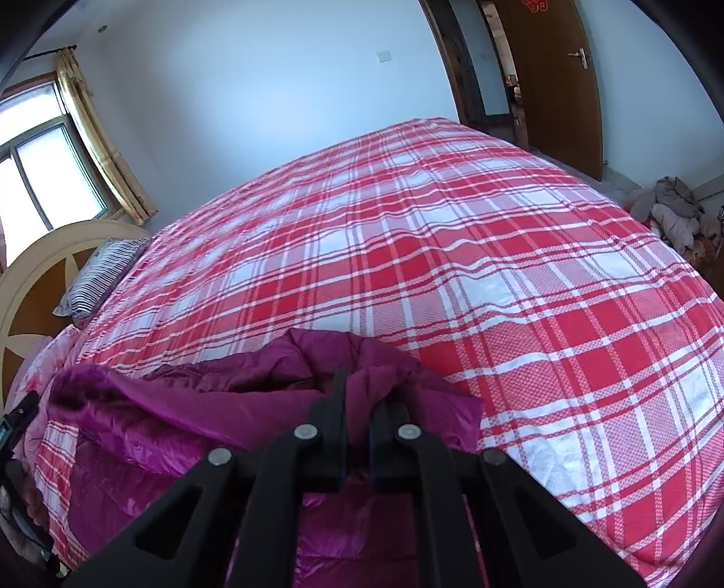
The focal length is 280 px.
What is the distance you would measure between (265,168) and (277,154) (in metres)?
0.16

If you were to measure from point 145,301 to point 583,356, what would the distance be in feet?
2.73

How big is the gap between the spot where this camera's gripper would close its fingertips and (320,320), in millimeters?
177

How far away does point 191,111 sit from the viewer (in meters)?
1.50

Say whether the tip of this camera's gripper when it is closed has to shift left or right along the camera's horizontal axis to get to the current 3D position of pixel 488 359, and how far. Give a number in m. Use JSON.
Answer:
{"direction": "right", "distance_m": 0.103}

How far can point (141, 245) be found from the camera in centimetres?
116.0

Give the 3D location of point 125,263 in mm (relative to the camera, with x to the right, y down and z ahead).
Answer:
(-1139, -225, 1024)

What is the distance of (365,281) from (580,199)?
35.1cm

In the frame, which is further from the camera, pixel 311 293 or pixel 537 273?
pixel 311 293

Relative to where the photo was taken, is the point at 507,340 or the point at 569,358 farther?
the point at 507,340

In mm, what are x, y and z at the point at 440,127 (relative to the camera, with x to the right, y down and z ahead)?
(290, -605, 750)

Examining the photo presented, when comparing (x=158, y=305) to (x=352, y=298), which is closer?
(x=352, y=298)

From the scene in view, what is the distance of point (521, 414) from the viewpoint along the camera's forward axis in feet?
0.50

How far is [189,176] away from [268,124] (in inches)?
32.73

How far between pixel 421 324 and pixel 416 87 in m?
2.17

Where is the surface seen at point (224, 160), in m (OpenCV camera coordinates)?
(-1.060, -1.209, 1.859)

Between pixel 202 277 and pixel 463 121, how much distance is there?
2250mm

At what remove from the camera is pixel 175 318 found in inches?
17.60

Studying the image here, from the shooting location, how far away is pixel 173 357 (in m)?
0.36

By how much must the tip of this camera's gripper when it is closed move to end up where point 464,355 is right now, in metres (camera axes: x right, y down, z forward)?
(0.087, 0.001, 0.077)

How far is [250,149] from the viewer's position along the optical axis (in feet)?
6.00

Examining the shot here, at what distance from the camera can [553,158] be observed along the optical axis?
1.67 m

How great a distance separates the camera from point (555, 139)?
150.0 centimetres

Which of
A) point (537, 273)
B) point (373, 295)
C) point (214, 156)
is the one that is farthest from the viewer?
point (214, 156)

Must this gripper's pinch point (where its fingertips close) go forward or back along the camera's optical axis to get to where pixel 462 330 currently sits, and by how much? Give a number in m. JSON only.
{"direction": "forward", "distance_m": 0.094}

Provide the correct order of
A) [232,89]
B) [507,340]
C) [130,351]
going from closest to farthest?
[507,340], [130,351], [232,89]

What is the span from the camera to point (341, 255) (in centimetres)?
37.7
